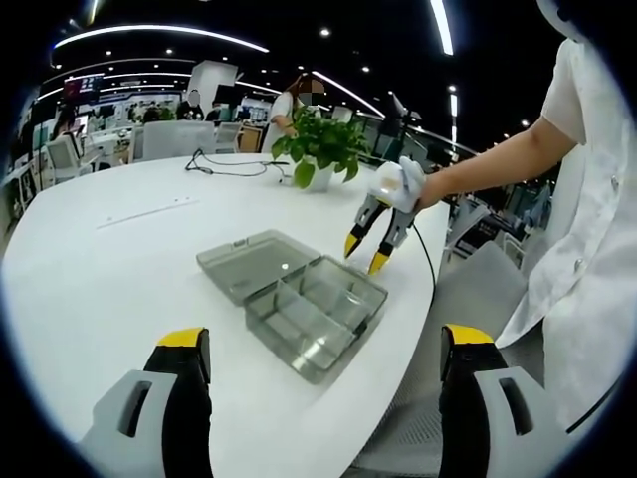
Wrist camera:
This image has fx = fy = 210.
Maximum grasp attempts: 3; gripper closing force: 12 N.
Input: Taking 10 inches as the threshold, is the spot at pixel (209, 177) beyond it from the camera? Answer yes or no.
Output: Yes
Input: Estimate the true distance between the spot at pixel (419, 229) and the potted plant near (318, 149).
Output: About 18.0 inches
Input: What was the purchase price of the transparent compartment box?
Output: The photo does not show what the box cost, so its price cannot be determined.
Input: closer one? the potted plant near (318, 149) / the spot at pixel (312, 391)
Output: The spot at pixel (312, 391)
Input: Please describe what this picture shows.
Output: The picture shows an open, transparent compartment box on a white table in an office, with a leafy plant behind it and a person in white at the right holding a gripper-like device with yellow tips.
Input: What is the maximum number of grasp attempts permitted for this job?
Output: 3 attempts
